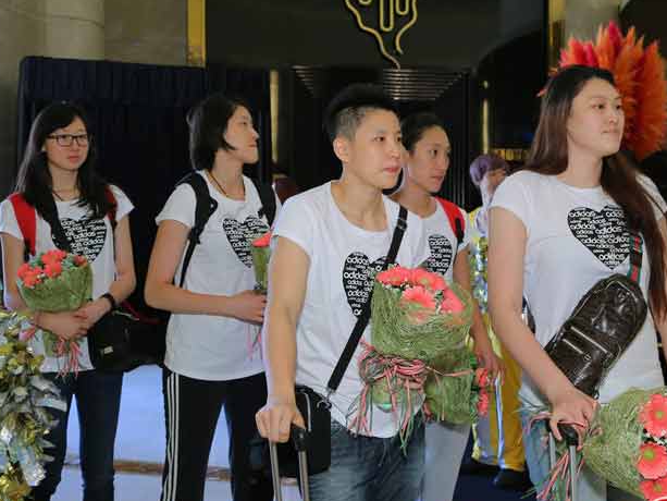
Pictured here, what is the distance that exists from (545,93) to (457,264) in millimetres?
862

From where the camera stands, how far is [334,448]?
2309 millimetres

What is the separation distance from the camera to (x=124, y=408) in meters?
7.21

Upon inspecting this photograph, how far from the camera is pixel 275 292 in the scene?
2.34 metres

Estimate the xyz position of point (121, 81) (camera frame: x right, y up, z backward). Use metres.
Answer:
(-1.85, 1.48, -8.50)

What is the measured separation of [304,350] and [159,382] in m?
6.18

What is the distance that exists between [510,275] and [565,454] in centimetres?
49

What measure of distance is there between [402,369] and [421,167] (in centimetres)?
150

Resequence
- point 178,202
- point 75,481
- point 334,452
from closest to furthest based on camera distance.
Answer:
point 334,452 → point 178,202 → point 75,481

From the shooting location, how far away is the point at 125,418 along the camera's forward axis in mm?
6855

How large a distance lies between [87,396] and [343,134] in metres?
1.48

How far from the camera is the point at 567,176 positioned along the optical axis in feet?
8.90

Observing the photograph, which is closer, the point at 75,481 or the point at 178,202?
the point at 178,202

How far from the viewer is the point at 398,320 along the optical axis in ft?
7.08

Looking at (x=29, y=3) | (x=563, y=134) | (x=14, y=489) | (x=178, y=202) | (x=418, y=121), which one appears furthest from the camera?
(x=29, y=3)

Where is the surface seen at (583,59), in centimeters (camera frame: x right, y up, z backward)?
(102, 78, -391)

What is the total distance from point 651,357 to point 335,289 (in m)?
0.90

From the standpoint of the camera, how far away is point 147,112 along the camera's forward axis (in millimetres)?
8637

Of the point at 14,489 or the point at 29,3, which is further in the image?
the point at 29,3

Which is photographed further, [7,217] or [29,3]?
[29,3]

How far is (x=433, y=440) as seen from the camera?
318cm

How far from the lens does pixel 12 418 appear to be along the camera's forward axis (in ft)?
6.45

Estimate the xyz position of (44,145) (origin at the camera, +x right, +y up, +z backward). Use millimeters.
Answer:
(-1061, 386, -3588)
